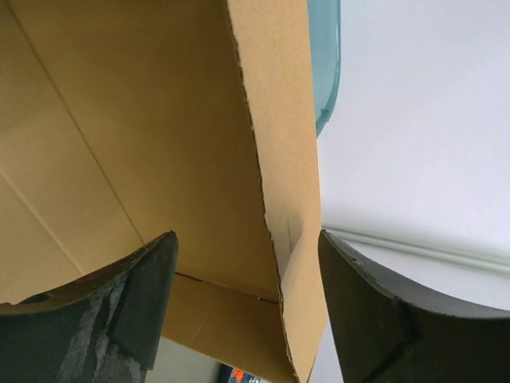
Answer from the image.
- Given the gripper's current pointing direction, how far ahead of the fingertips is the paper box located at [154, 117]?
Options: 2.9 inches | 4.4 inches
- 2.9 inches
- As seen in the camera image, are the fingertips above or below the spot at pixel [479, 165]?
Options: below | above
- below
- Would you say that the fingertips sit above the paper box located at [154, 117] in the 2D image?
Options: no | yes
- no
